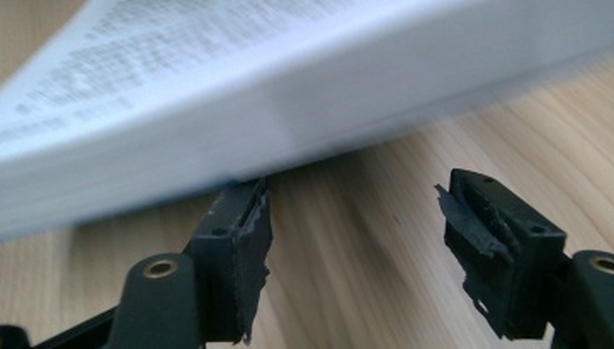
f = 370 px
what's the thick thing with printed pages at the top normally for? reading
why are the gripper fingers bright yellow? they're not, they're black
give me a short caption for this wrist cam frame Blurry open book above gripper fingers
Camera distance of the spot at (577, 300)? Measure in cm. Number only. 5.8
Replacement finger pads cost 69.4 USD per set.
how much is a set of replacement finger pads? A set costs 69.4 USD.
